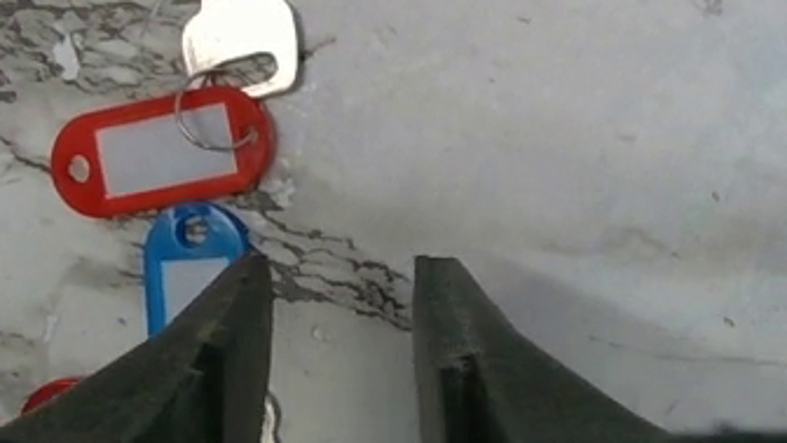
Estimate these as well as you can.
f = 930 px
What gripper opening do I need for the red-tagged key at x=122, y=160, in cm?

It measures about 2.2cm.

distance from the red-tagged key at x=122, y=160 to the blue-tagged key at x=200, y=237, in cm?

2.3cm or so.

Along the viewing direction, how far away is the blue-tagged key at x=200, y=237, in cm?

That's 18.7cm.

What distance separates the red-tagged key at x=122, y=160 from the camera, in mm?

The red-tagged key at x=122, y=160 sits about 190mm away.

